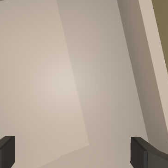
Find the depth of the surface at (50, 43).
A. 0.23 m
B. 0.16 m
B
How much distance separates the camera from the surface at (95, 162)?
A. 0.29 m
B. 0.17 m
B
How far away from the viewer does the tray at (48, 74) sit?
A. 0.07 m
B. 0.16 m
C. 0.03 m
B
